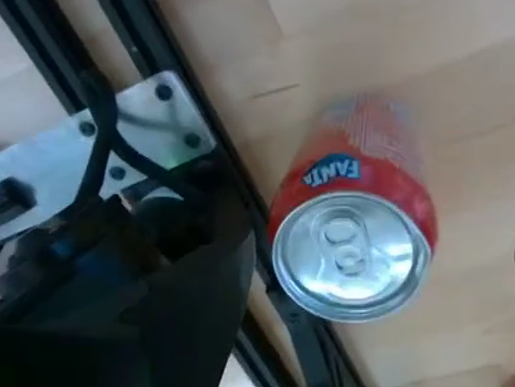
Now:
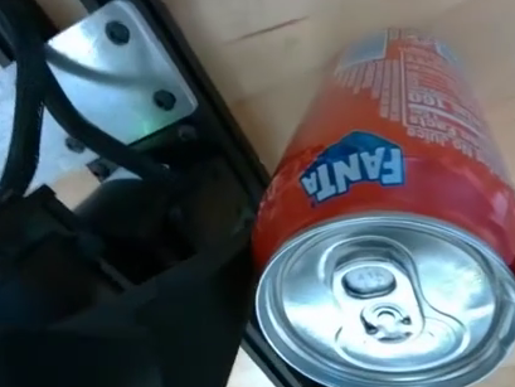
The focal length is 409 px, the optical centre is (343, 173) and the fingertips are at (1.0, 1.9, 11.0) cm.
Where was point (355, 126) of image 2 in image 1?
[333, 149]
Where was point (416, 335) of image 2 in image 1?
[366, 272]
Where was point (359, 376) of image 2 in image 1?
[332, 310]
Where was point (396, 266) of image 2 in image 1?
[355, 224]
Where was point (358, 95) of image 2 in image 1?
[336, 133]
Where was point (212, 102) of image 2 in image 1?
[224, 144]
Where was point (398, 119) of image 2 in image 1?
[359, 146]
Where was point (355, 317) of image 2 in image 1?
[331, 258]
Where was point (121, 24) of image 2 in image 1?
[167, 87]
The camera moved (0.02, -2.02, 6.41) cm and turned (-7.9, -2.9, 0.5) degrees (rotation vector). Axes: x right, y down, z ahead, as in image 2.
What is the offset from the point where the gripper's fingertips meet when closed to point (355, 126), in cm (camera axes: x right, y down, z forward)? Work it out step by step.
In image 1: (333, 149)
Lens distortion: small
Corrected for the turn = (333, 149) rotated by (7.9, 2.9, -0.5) degrees = (353, 92)
Disparity in y = 92 - 126 = -34 px
Pixels from centre = 92 - 173 = -81 px
Depth = (focal length * move down - pixels from centre * move ahead) / disparity = (409 * (-2.02) - (-81) * 6.41) / (-34) = (-826.18 - (-519.21)) / (-34) = -306.97 / (-34) = 9.0 cm
Right of the camera = (x - centre x) * depth / focal length = (355 - 343) * 9.0 / 409 = 0.3 cm
Down from the camera = (y - centre y) * depth / focal length = (126 - 173) * 9.0 / 409 = -1.0 cm
Offset = (right, down, depth) - fingertips = (0.3, -1.0, 9.0) - (1.0, 1.9, 11.0) = (-0.7, -2.9, -2.0) cm
Would the fingertips close on that exact spot? no
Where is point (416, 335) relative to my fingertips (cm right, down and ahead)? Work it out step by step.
In image 1: (366, 272)
Lens distortion: small
Corrected for the turn = (366, 272) rotated by (7.9, 2.9, -0.5) degrees = (387, 214)
Disparity in y = 214 - 335 = -121 px
Pixels from centre = 214 - 173 = 41 px
Depth = (focal length * move down - pixels from centre * move ahead) / disparity = (409 * (-2.02) - 41 * 6.41) / (-121) = (-826.18 - 262.81) / (-121) = -1088.99 / (-121) = 9.0 cm
Right of the camera = (x - centre x) * depth / focal length = (416 - 343) * 9.0 / 409 = 1.6 cm
Down from the camera = (y - centre y) * depth / focal length = (335 - 173) * 9.0 / 409 = 3.6 cm
Offset = (right, down, depth) - fingertips = (1.6, 3.6, 9.0) - (1.0, 1.9, 11.0) = (0.6, 1.7, -2.0) cm
Would the fingertips close on that exact spot? yes
